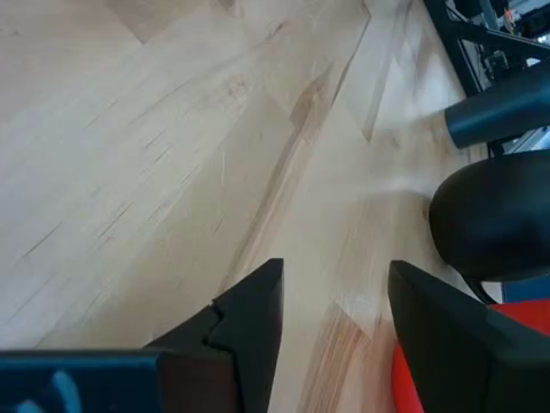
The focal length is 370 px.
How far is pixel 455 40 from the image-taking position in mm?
587

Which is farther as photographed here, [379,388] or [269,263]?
[379,388]

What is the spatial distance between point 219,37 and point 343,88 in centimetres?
11.3

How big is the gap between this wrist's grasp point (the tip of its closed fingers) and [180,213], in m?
0.059

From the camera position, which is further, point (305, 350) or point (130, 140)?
point (305, 350)

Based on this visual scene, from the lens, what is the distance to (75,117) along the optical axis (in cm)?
11.4

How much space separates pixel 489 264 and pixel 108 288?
273 millimetres

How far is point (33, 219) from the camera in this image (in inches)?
3.91

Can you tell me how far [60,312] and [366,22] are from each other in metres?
0.333

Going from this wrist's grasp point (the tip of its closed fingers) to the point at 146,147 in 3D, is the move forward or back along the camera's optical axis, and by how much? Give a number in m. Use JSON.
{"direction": "forward", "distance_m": 0.021}

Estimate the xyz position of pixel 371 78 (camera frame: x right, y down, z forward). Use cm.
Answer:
(8.1, -10.7, 30.5)

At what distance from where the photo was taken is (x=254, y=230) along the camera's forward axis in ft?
0.515

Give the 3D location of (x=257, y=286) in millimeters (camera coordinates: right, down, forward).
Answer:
(-4, 18, 86)

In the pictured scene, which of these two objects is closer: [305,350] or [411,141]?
[305,350]

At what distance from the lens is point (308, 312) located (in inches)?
6.65

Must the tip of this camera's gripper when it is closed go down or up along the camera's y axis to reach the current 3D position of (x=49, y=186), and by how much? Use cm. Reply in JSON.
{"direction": "up", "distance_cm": 2.6}

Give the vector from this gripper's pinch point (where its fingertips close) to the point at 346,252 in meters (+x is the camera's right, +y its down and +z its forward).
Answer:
(0.021, 0.006, 0.097)

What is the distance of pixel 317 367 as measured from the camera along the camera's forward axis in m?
0.164

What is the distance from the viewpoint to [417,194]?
31.7cm

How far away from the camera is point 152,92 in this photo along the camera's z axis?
0.450ft

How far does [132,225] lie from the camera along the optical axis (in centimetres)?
11.8

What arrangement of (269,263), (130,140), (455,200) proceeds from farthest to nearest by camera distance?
1. (455,200)
2. (130,140)
3. (269,263)

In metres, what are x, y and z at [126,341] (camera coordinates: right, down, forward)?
(-0.042, 0.038, 0.108)

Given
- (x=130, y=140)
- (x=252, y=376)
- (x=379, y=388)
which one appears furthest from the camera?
(x=379, y=388)

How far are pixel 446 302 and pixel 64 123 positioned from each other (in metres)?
0.112

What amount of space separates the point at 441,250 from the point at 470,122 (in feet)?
0.744

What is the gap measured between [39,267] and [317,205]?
0.130 m
